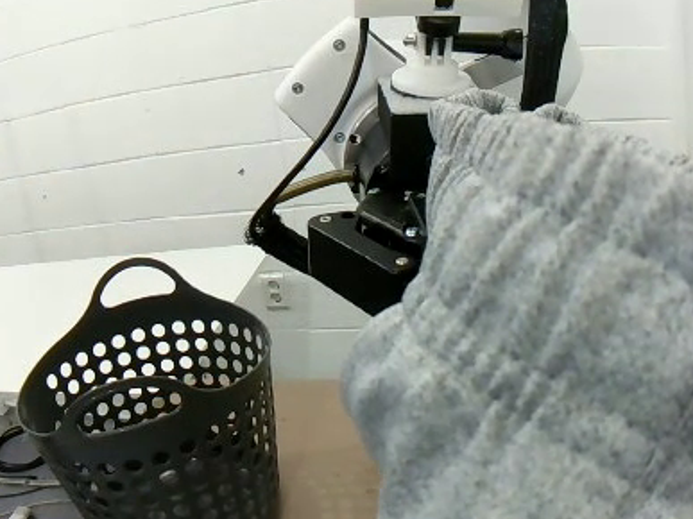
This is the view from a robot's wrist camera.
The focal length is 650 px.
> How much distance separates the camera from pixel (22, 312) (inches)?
47.5in
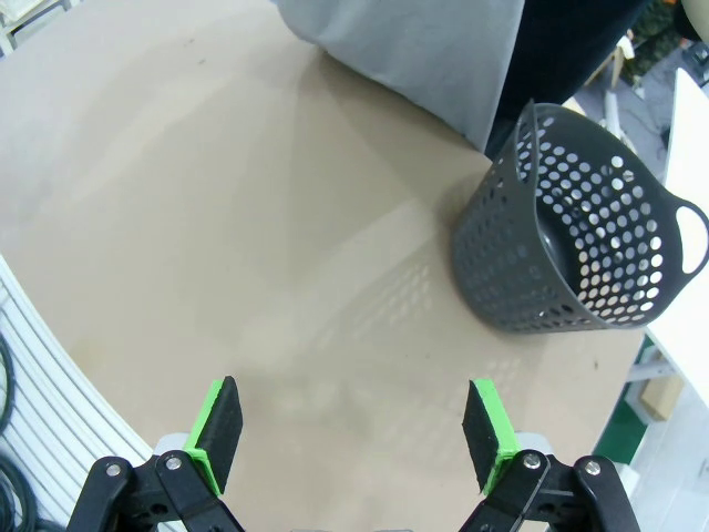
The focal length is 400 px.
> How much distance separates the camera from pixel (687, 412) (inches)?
48.2in
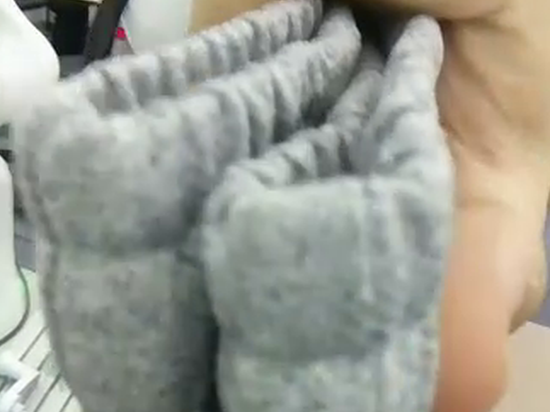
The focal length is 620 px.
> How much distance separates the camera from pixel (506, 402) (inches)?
27.1in
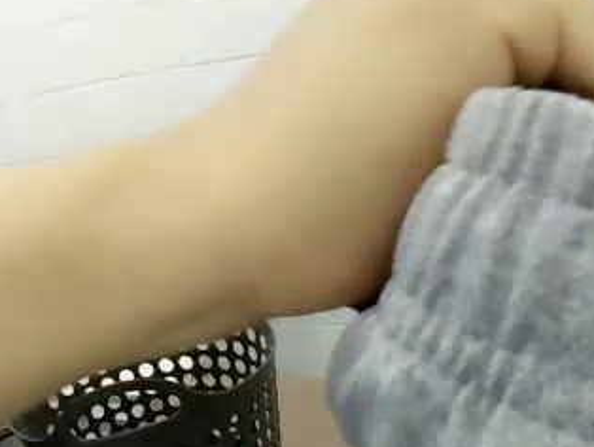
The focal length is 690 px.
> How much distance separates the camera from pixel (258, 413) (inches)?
20.9in
